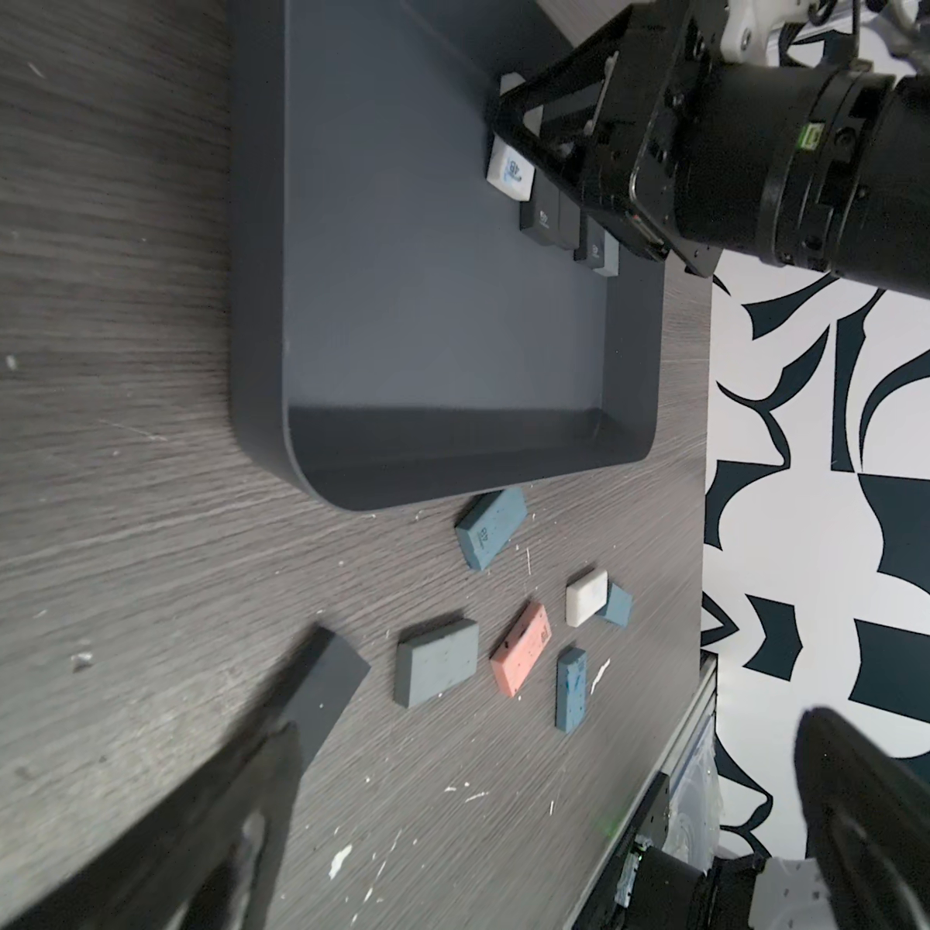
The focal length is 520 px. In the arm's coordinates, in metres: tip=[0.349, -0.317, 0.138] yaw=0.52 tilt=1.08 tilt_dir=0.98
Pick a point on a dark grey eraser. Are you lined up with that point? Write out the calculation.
Dark grey eraser: at (542, 208)
Spot straight below the gripper: (197, 612)
Offset right in the image ≈ 0.168 m
Offset up in the image ≈ 0.158 m
Image right, in the arm's axes = (cos(yaw), sin(yaw)) = (cos(0.52), sin(0.52)) = (0.868, 0.497)
Image up, in the arm's axes = (-sin(yaw), cos(yaw)) = (-0.497, 0.868)
Move = offset right × image right + offset up × image up = 0.168 × (0.868, 0.497) + 0.158 × (-0.497, 0.868) = (0.067, 0.221) m
Target = tip + move = (0.349, -0.317) + (0.067, 0.221) = (0.416, -0.096) m
Distance to move = √(0.067² + 0.221²) = 0.231 m
Lined up (within 0.02 m)? 0.231 ≥ 0.02, so no
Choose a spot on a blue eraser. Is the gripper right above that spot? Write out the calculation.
Blue eraser: at (573, 660)
Spot straight below the gripper: (197, 612)
Offset right in the image ≈ 0.230 m
Offset up in the image ≈ -0.103 m
Image right, in the arm's axes = (cos(yaw), sin(yaw)) = (cos(0.52), sin(0.52)) = (0.868, 0.497)
Image up, in the arm's axes = (-sin(yaw), cos(yaw)) = (-0.497, 0.868)
Move = offset right × image right + offset up × image up = 0.230 × (0.868, 0.497) + (-0.103) × (-0.497, 0.868) = (0.251, 0.025) m
Target = tip + move = (0.349, -0.317) + (0.251, 0.025) = (0.600, -0.292) m
Distance to move = √(0.251² + 0.025²) = 0.252 m
Lined up (within 0.02 m)? 0.252 ≥ 0.02, so no
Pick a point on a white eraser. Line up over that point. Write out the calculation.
White eraser: at (588, 592)
Spot straight below the gripper: (197, 612)
Offset right in the image ≈ 0.250 m
Offset up in the image ≈ -0.063 m (measured in the arm's xy plane; from this camera angle, the point appears above the landing spot)
Image right, in the arm's axes = (cos(yaw), sin(yaw)) = (cos(0.52), sin(0.52)) = (0.868, 0.497)
Image up, in the arm's axes = (-sin(yaw), cos(yaw)) = (-0.497, 0.868)
Move = offset right × image right + offset up × image up = 0.250 × (0.868, 0.497) + (-0.063) × (-0.497, 0.868) = (0.248, 0.070) m
Target = tip + move = (0.349, -0.317) + (0.248, 0.070) = (0.597, -0.247) m
Distance to move = √(0.248² + 0.070²) = 0.258 m
Lined up already (within 0.02 m)? 0.258 ≥ 0.02, so no
